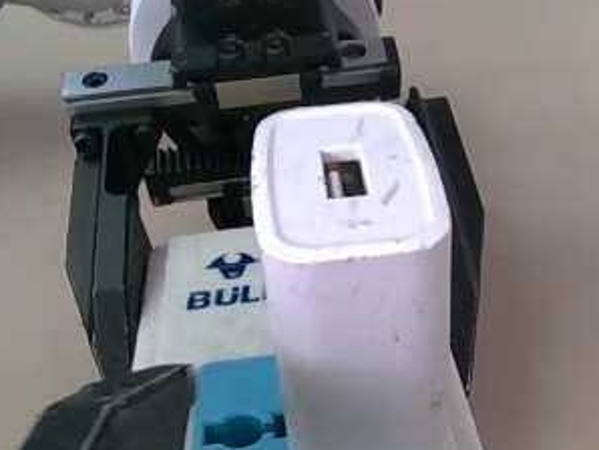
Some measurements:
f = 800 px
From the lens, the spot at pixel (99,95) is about 7 inches away.
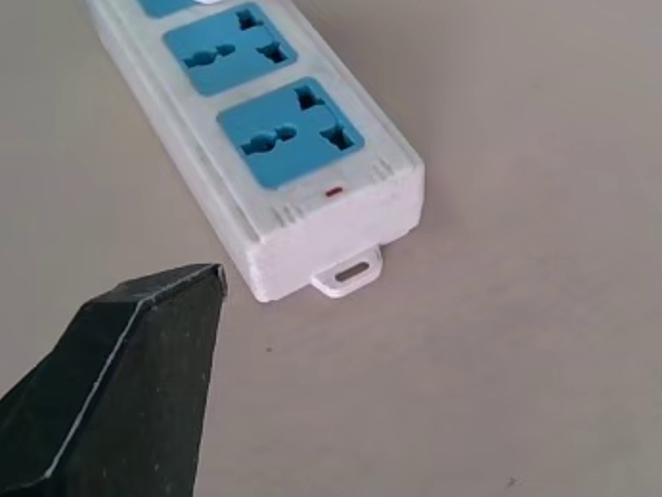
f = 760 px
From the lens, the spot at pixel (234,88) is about 9 inches away.
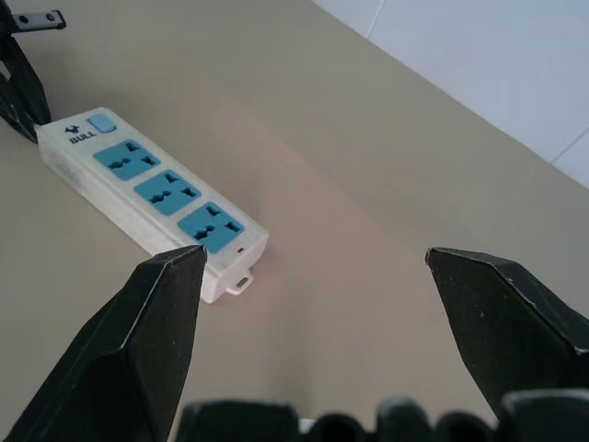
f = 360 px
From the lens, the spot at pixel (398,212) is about 15 inches away.
